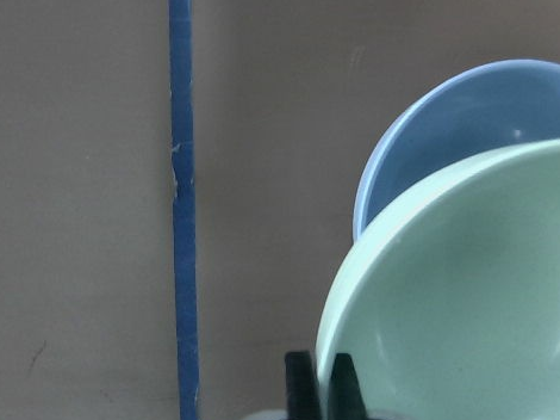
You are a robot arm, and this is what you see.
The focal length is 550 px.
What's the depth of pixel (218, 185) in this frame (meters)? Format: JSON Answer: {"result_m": 0.260}
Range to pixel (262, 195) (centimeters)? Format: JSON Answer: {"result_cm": 26.4}
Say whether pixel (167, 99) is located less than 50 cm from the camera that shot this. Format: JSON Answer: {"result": true}
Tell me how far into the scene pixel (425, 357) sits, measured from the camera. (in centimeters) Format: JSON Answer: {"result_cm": 19.3}
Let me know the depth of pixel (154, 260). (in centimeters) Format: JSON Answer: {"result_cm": 26.1}
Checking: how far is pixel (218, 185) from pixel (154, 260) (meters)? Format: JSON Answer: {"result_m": 0.047}
